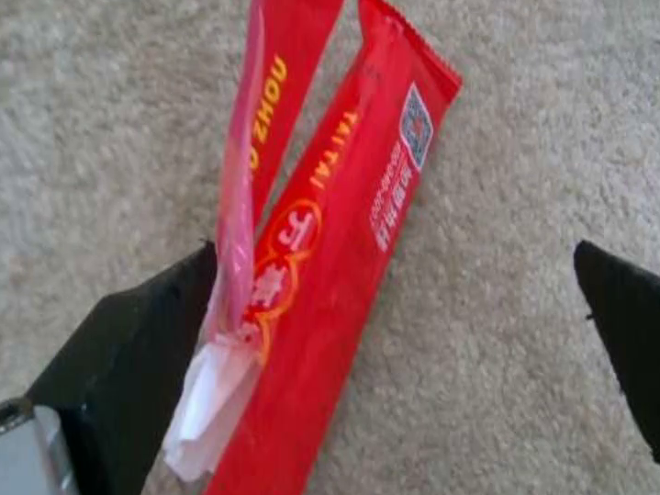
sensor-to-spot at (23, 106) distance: 15.4 cm
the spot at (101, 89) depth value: 16.1 cm
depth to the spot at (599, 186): 18.1 cm
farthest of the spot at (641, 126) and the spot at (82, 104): The spot at (641, 126)
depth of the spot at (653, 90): 21.2 cm
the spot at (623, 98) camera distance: 20.5 cm
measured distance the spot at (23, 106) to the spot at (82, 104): 1.7 cm
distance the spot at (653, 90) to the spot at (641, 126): 2.5 cm
